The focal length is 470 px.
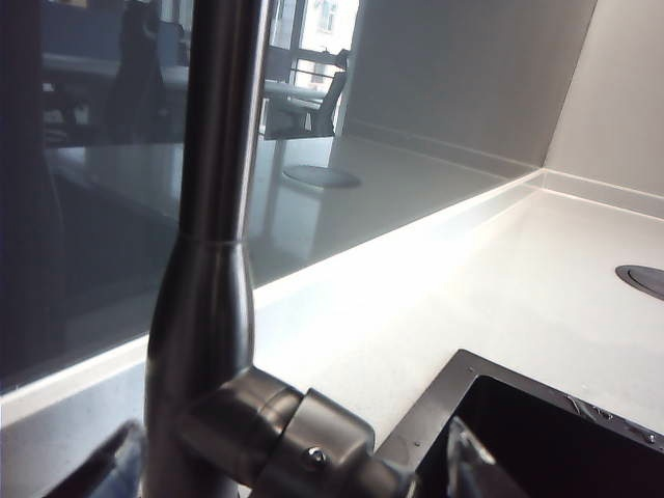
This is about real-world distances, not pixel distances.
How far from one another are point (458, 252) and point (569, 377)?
0.945 feet

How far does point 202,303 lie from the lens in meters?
0.17

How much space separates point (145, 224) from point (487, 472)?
0.20 metres

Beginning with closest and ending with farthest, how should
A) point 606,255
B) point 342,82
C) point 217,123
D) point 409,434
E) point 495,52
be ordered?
point 217,123 < point 409,434 < point 342,82 < point 495,52 < point 606,255

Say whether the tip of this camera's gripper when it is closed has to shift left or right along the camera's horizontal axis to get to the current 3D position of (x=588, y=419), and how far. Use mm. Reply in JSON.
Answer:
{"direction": "right", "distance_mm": 188}

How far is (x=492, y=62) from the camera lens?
0.63 metres

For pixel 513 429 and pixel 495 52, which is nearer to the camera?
pixel 513 429

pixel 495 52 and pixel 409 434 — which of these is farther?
pixel 495 52

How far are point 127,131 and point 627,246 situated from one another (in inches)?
34.82

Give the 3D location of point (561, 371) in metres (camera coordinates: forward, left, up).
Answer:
(0.408, -0.190, -0.105)

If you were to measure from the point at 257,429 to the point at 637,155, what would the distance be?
121.4 cm

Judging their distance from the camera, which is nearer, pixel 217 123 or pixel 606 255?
pixel 217 123

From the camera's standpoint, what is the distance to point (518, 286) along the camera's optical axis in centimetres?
57.8

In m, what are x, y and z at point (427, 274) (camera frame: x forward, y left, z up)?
(0.570, -0.106, -0.029)

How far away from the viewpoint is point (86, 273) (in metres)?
0.22

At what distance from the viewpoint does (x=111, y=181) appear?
211 mm

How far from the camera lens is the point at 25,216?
0.18 meters

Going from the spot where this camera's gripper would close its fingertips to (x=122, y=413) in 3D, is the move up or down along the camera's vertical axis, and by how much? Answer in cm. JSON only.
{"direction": "down", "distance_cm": 4.4}

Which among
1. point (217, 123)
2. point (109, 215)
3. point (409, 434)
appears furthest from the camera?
point (409, 434)

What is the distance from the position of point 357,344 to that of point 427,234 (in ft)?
0.87

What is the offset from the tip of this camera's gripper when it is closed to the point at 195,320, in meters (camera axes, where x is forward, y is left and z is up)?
(0.076, 0.043, 0.013)

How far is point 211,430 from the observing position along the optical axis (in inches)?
6.71

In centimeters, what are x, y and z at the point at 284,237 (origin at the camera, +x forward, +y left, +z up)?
(36.1, 4.3, 1.0)

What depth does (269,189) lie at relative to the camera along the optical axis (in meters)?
0.33

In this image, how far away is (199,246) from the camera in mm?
166

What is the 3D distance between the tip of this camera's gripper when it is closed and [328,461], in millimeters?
65

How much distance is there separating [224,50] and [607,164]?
3.970 ft
